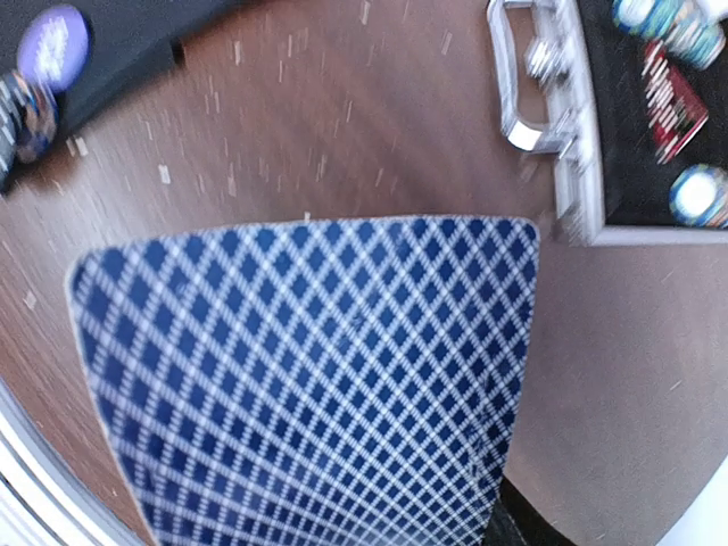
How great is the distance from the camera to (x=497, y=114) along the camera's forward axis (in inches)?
7.75

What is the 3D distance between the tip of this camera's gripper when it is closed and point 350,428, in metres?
0.055

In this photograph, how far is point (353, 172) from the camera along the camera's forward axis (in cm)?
18.2

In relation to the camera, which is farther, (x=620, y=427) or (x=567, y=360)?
(x=620, y=427)

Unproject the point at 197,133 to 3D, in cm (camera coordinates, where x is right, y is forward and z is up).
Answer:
(-8.2, 16.3, 6.5)

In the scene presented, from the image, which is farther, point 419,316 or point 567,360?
point 567,360

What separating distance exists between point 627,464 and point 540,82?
315mm

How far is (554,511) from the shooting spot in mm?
240

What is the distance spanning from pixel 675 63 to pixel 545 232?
8.13 inches

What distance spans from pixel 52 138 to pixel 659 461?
52.7cm

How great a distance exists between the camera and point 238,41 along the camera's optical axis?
163 mm

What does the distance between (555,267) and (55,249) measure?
279 millimetres

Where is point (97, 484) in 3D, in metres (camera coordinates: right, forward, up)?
(-0.159, 0.163, -0.125)

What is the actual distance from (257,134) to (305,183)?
3.3 cm

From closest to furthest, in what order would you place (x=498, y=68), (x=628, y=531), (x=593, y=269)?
(x=498, y=68) → (x=593, y=269) → (x=628, y=531)

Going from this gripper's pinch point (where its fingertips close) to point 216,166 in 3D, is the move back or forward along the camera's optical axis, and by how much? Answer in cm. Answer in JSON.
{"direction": "forward", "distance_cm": 7.5}

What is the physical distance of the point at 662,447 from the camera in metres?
0.270

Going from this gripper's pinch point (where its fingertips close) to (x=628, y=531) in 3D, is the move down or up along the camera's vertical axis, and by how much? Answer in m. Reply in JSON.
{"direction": "down", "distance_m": 0.222}

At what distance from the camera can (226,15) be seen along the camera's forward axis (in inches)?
6.26

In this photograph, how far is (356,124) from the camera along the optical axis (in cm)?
18.0

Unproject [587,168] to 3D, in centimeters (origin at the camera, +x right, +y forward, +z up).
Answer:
(11.4, 17.6, 5.3)

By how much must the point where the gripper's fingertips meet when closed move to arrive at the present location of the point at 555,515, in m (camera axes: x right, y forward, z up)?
(0.148, 0.149, -0.142)

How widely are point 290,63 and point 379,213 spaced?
0.088 m

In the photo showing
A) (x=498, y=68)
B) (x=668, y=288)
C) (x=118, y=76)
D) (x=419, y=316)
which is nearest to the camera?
(x=419, y=316)

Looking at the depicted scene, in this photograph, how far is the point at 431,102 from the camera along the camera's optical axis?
18.8 cm

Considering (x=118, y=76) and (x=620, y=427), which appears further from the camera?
(x=620, y=427)

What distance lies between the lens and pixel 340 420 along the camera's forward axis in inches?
1.90
